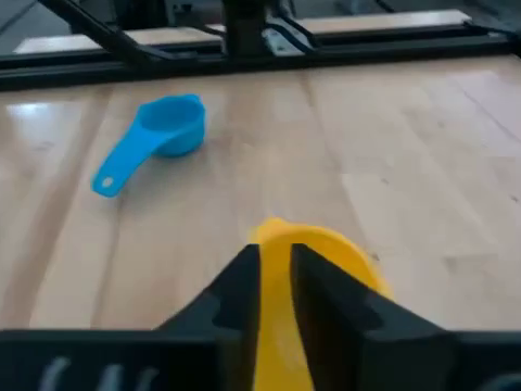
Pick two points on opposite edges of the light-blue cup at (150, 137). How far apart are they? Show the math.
True size ≈ 11.0 cm
Endpoints: (101, 166), (203, 107)
Apparent size = √((203 - 101)² + (166 - 107)²) = 118 px
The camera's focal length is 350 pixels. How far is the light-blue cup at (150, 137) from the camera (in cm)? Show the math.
Depth = focal length · true size / apparent size = 350 · 11.0 / 118 = 32.6 cm
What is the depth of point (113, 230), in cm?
27.3
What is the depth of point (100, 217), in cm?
28.4
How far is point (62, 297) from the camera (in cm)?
23.4
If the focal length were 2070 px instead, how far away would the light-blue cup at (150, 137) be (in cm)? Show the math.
Depth = focal length · true size / apparent size = 2070 · 11.0 / 118 = 193.0 cm
